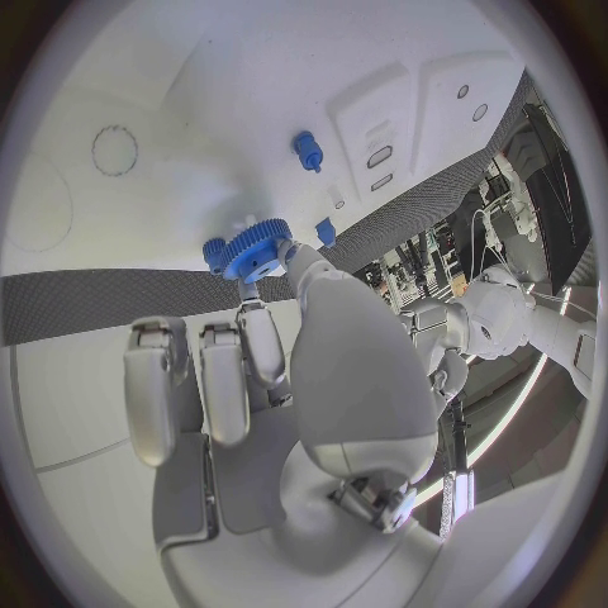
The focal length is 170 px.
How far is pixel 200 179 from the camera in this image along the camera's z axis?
3.22 inches

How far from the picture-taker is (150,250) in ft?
0.34

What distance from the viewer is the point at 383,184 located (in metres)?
0.15

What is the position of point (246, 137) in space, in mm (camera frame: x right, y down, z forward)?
(-28, -72, 73)

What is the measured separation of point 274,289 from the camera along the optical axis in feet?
1.14

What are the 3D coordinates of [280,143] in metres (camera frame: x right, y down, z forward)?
(-0.011, -0.077, 0.086)

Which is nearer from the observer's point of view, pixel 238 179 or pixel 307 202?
pixel 238 179

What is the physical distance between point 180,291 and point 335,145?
0.686 feet

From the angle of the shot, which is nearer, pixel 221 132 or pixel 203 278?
pixel 221 132

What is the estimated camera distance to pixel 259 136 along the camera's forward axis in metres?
0.08

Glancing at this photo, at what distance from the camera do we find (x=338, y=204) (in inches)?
5.60

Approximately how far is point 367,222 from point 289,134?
212 millimetres

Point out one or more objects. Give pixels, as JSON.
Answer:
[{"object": "small blue gear", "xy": [257, 247]}]

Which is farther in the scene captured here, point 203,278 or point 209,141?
point 203,278

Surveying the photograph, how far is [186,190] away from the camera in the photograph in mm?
82

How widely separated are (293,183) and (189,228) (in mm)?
85

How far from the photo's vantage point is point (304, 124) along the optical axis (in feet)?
0.26

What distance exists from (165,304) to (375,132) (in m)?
0.27
